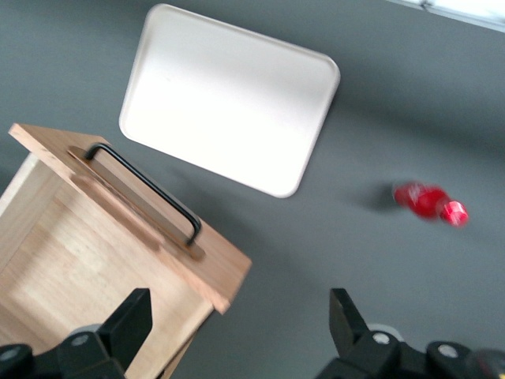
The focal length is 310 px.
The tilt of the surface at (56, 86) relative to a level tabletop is 0°.
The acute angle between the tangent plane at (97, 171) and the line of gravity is 0°.
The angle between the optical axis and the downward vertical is 10°.
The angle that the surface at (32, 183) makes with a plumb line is 10°.
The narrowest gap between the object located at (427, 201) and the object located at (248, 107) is 164 millimetres.
